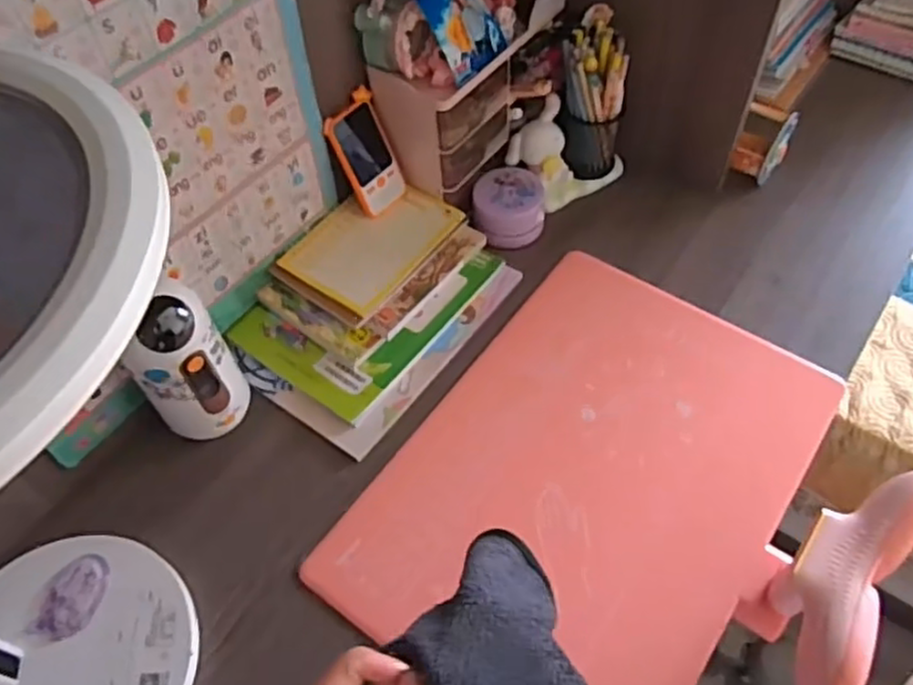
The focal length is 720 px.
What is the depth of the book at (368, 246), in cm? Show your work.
Edge pixels: (276, 263), (464, 215)
Actual size ≈ 21.2 cm
Size in pixels = √((464 - 276)² + (263 - 215)²) = 194 px
Distance = focal length · actual size / size in pixels = 720 · 21.2 / 194 = 78.7 cm
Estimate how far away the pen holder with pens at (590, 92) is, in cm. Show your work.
Edge pixels: (597, 3), (592, 181)
Actual size ≈ 20.4 cm
Size in pixels = √((597 - 592)² + (181 - 3)²) = 178 px
Distance = focal length · actual size / size in pixels = 720 · 20.4 / 178 = 82.5 cm
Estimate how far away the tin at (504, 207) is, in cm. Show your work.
Edge pixels: (508, 166), (508, 249)
Actual size ≈ 9.5 cm
Size in pixels = 249 - 166 = 83 px
Distance = focal length · actual size / size in pixels = 720 · 9.5 / 83 = 82.4 cm
